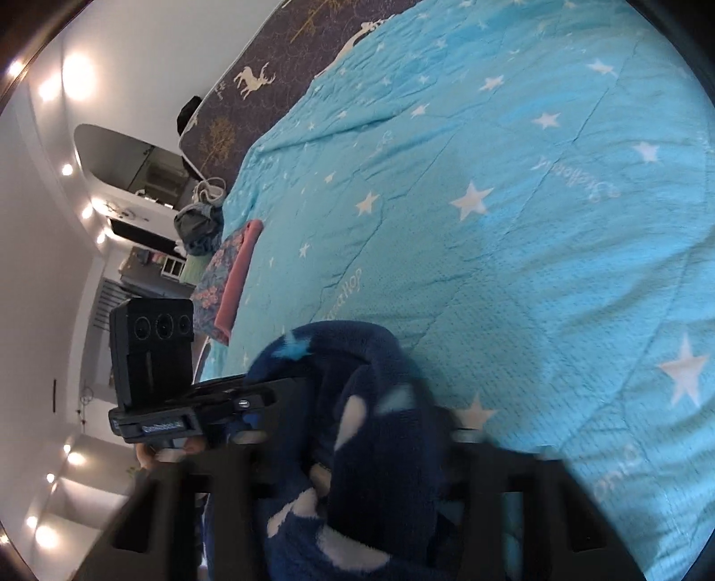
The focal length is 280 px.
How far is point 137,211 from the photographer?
210.9 centimetres

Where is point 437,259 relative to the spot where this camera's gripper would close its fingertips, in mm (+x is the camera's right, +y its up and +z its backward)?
(49, 72, -42)

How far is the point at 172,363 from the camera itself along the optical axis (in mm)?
207

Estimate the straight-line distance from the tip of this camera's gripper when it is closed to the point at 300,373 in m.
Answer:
0.07

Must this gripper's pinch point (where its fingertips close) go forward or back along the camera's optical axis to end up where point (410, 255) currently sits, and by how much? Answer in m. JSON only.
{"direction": "forward", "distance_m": 0.060}

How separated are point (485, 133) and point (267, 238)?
392 mm

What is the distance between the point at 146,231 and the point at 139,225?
0.17 m

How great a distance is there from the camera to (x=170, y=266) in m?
3.20

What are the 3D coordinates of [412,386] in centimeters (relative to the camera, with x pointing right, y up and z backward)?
(2.2, -3.1, -11.4)

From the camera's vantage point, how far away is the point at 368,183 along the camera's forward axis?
0.25 metres

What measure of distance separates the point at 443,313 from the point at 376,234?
0.10 metres

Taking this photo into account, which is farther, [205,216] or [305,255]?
[205,216]

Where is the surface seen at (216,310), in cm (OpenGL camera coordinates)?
(-32.7, 0.9, -57.7)

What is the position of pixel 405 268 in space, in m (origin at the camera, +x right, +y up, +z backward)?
(0.032, 0.032, -0.188)

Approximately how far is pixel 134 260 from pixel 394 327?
4.20 m

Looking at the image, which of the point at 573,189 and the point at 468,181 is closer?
the point at 573,189

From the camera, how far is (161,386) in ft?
0.62

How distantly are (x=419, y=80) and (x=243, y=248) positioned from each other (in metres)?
0.51

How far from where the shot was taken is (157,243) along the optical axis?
8.925 ft

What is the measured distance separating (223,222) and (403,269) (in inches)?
47.96

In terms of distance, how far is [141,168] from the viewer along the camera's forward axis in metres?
2.29

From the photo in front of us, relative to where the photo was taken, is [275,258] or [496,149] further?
[275,258]

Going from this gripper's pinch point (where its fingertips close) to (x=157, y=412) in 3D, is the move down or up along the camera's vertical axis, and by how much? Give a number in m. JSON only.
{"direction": "down", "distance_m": 0.025}

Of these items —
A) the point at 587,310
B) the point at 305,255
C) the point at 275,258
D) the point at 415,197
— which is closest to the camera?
the point at 587,310

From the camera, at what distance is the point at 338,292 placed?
23.8cm

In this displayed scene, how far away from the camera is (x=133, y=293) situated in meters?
2.93

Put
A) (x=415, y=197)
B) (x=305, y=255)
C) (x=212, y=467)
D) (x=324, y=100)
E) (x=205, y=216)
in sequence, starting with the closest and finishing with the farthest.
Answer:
(x=212, y=467)
(x=415, y=197)
(x=305, y=255)
(x=324, y=100)
(x=205, y=216)
